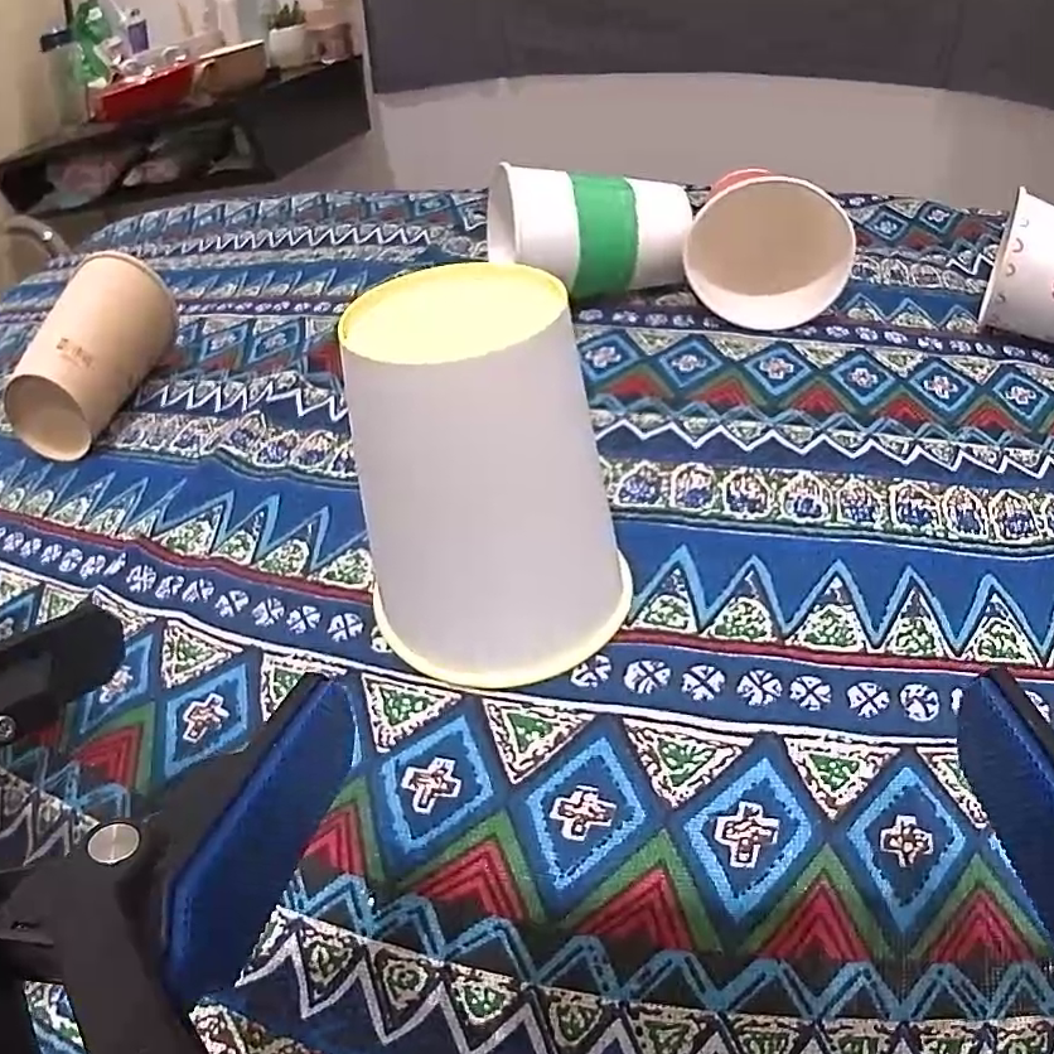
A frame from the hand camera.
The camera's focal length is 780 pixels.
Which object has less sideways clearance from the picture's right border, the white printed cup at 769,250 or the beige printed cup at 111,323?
the white printed cup
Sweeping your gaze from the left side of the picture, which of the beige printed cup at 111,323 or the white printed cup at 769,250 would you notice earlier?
the beige printed cup
